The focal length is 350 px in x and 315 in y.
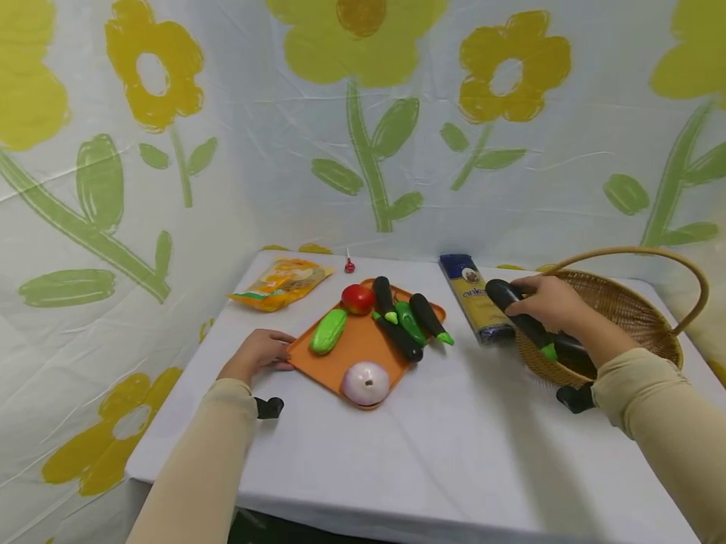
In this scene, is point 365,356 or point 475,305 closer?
point 365,356

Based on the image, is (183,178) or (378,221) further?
(378,221)

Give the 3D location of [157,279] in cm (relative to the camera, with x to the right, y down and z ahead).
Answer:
(-37.5, 1.4, 66.2)

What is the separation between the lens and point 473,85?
607 mm

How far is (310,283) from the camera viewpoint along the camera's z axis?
32.74 inches

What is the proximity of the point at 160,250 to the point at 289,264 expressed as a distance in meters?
0.285

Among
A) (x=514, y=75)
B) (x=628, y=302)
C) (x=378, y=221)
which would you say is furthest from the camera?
(x=378, y=221)

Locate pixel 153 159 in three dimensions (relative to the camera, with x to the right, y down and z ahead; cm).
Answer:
(-34.3, -20.6, 59.4)

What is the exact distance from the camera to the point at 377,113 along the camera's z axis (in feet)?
2.169

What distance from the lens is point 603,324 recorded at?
1.309 ft

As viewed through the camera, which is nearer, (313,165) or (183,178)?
(183,178)

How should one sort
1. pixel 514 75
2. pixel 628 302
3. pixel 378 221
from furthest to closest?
pixel 378 221 > pixel 628 302 > pixel 514 75

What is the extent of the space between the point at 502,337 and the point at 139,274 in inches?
26.81

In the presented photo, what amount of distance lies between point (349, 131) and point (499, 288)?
43.4cm

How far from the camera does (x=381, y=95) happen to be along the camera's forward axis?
0.634m

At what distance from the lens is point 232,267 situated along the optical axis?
0.887 meters

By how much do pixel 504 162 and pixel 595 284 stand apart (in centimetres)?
33.0

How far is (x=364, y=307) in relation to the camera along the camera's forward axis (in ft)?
2.482

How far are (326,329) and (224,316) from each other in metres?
0.246

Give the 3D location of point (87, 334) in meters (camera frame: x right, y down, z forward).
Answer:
(-0.412, 0.104, 0.546)

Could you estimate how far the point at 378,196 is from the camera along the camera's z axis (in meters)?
0.790

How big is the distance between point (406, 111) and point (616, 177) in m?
0.454

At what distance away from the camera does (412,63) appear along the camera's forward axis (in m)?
0.578
